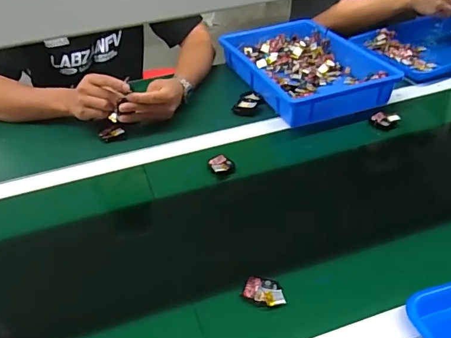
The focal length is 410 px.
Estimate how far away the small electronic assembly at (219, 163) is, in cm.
69.0
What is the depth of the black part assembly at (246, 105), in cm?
84.4
